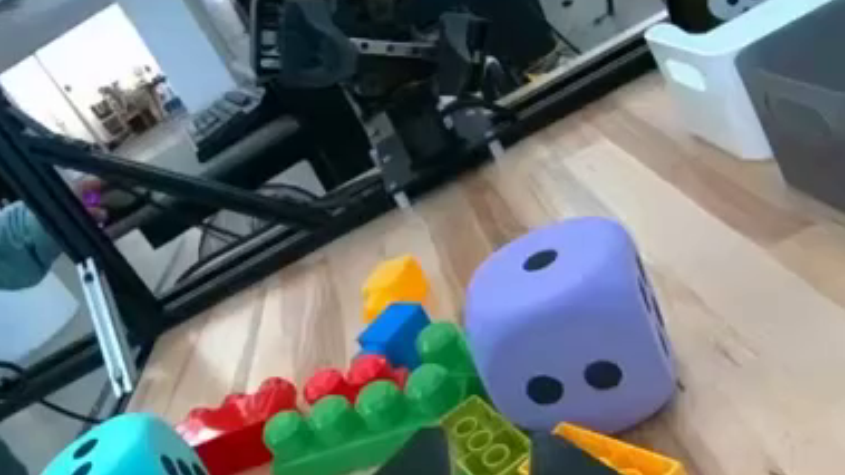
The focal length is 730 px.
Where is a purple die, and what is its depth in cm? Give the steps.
Location: (574, 349)
Edges: (476, 363), (656, 303)
Size in the image = sqrt((656 - 476)^2 + (363 - 303)^2) = 190 px
Real size: about 8.4 cm
Depth = focal length * real size / size in the image = 730 * 8.4 / 190 = 32.3 cm
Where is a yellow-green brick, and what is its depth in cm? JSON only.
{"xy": [487, 449], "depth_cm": 34.2}
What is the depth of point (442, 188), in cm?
73.0
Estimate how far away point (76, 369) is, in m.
0.801
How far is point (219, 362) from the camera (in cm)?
64.3
